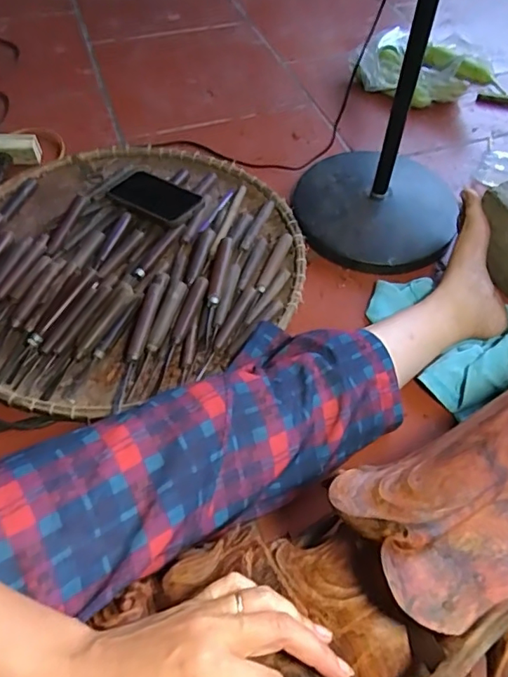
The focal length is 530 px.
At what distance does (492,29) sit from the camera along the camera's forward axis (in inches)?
49.74

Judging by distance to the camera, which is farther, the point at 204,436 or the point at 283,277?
the point at 283,277

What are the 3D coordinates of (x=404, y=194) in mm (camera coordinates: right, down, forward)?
(254, -242, 852)

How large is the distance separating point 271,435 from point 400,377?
218 millimetres

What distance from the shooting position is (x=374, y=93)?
3.511 ft

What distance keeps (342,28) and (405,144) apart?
0.548 meters

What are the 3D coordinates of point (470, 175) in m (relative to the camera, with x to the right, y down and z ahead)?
(0.404, -0.303, 0.931)

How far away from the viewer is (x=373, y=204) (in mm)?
830

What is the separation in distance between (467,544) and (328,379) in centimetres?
24.1

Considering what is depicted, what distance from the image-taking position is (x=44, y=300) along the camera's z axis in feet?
2.423

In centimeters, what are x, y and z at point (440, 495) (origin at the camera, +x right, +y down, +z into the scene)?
(14.5, 12.0, 41.3)

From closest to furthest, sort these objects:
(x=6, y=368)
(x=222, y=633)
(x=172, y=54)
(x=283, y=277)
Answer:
(x=222, y=633) → (x=6, y=368) → (x=283, y=277) → (x=172, y=54)

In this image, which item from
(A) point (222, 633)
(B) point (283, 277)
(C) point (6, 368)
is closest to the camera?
(A) point (222, 633)

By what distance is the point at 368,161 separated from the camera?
0.869 m

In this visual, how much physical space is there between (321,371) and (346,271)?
262mm

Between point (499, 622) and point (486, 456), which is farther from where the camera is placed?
point (486, 456)

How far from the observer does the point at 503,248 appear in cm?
73.0

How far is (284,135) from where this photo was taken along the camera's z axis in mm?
1017

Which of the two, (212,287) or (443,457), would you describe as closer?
(443,457)

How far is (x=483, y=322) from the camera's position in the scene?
0.698 m

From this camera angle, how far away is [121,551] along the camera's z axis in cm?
43.5

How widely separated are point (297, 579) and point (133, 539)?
0.131 metres

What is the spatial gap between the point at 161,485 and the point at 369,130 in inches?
35.53
